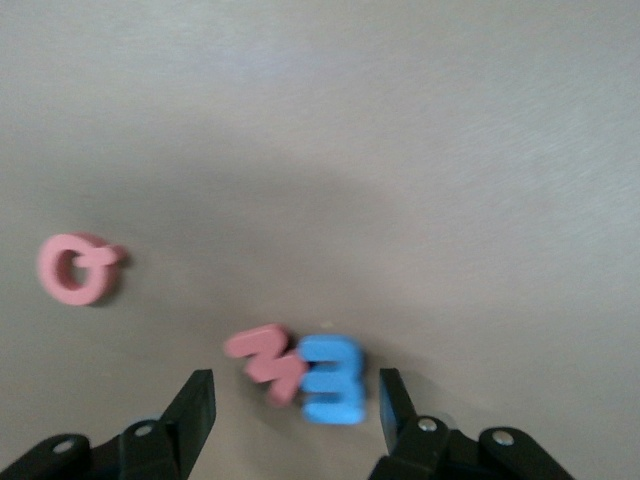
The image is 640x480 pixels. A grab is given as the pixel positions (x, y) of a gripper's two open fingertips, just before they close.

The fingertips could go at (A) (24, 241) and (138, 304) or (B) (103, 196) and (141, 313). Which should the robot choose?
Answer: A

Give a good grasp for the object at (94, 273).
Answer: [[63, 208], [102, 323]]

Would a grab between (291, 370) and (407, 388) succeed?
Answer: No

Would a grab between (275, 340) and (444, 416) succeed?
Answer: No

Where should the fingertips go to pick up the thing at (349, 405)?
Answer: [[301, 299], [334, 439]]

